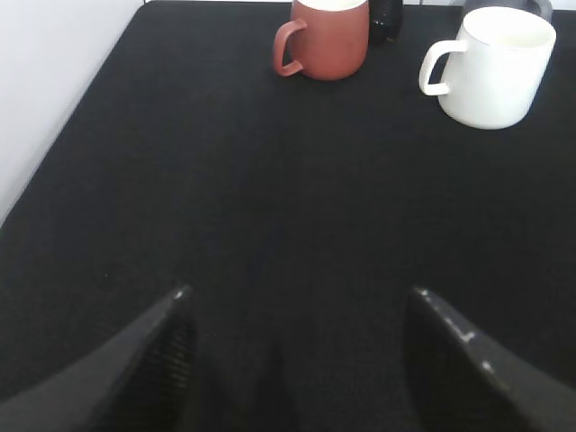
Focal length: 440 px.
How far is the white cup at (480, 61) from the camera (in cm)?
39.6
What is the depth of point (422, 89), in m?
0.431
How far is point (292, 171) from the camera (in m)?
0.382
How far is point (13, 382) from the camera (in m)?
0.266
